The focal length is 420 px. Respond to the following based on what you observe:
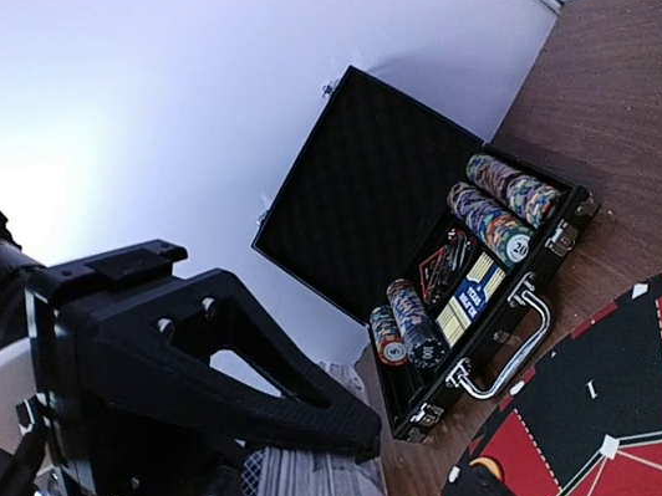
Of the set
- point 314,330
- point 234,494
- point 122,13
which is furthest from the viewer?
point 314,330

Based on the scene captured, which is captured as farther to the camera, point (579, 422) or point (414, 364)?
point (414, 364)

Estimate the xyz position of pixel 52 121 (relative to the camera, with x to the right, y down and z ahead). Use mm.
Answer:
(-444, -205, 555)

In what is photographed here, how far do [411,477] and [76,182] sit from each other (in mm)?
637

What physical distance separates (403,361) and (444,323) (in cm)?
9.2

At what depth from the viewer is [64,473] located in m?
0.11

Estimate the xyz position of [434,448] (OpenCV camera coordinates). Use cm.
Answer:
(10.0, 19.4, 37.1)

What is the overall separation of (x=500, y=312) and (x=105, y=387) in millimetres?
320

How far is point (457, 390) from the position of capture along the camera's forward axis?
37.0 centimetres

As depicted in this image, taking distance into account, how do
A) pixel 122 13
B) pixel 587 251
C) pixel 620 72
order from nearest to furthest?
1. pixel 587 251
2. pixel 620 72
3. pixel 122 13

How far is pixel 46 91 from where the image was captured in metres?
0.54

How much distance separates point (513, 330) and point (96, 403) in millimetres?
340

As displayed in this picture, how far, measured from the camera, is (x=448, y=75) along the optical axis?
0.58m

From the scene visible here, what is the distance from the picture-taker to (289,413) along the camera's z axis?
100 mm

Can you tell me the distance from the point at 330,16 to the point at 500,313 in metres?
0.46

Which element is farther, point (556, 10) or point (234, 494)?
point (556, 10)

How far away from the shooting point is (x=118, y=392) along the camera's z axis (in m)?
0.09

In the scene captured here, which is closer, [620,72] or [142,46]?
[620,72]

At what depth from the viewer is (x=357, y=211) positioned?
0.57m

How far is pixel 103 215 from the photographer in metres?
0.62

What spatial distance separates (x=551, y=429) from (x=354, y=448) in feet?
0.76

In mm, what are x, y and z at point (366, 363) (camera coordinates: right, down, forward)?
(53, 173, 615)

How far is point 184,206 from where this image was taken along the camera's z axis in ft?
2.05
